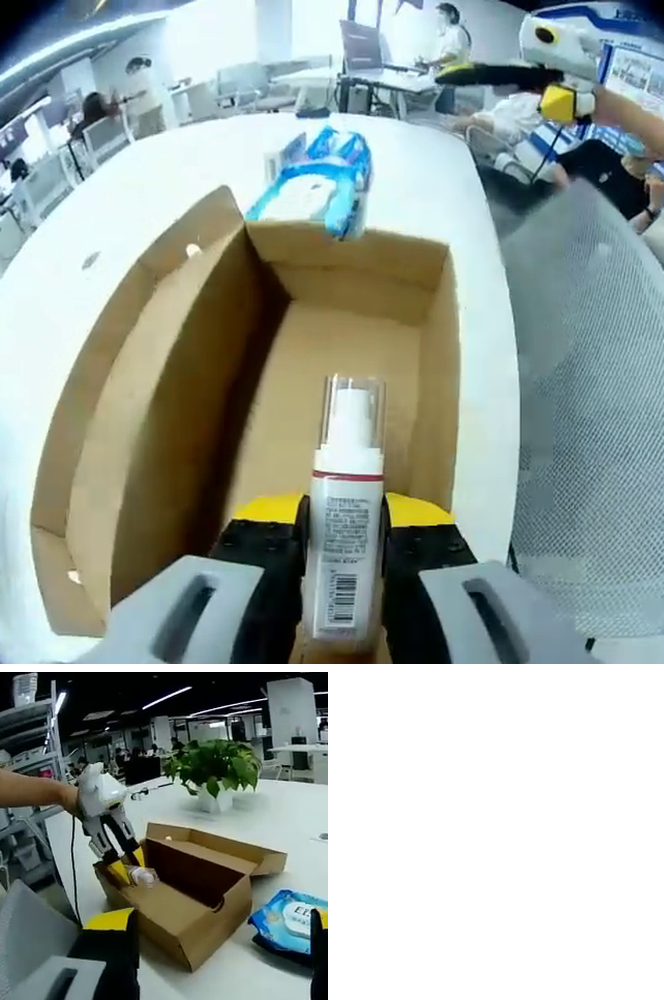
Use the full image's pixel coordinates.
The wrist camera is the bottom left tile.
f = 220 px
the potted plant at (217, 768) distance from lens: 0.732 meters
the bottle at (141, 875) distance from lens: 0.362 meters
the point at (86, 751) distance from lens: 6.041 meters
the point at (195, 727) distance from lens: 5.437 meters
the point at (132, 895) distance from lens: 0.484 meters
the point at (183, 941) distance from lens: 0.247 meters
